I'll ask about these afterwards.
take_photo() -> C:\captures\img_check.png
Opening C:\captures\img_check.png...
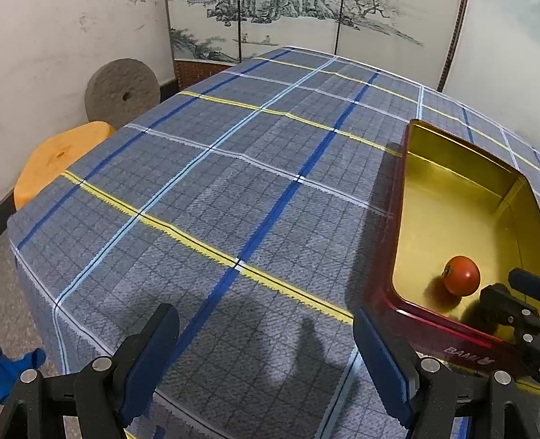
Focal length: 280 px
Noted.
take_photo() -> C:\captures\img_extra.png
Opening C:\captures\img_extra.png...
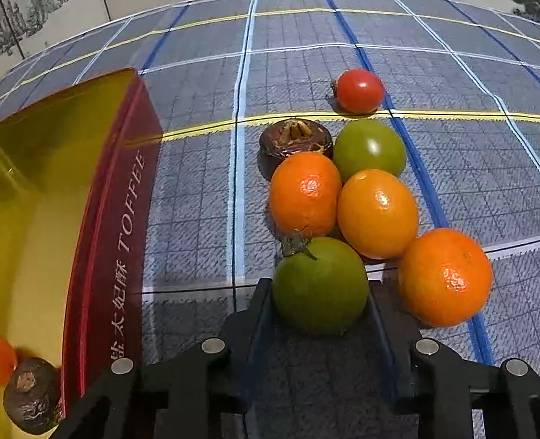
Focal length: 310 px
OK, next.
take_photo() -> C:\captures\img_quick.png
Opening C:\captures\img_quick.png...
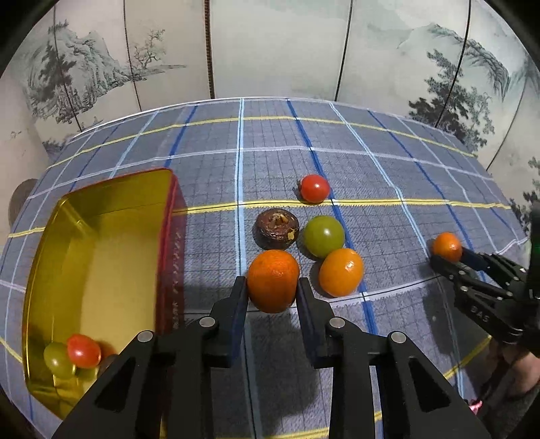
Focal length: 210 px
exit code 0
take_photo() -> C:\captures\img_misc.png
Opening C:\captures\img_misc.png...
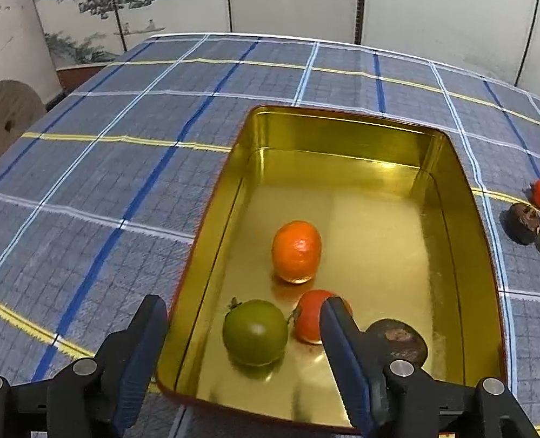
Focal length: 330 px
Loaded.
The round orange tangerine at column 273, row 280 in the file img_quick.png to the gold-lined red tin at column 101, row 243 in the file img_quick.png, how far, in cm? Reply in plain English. Just about 20.5 cm.
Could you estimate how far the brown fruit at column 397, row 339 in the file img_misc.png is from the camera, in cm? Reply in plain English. Somewhere near 16.4 cm.
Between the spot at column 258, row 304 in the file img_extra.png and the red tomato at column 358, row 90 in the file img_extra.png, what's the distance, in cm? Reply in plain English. It comes to 14.0 cm.
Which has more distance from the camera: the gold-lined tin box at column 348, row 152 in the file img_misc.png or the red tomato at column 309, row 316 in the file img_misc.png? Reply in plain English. Farther: the gold-lined tin box
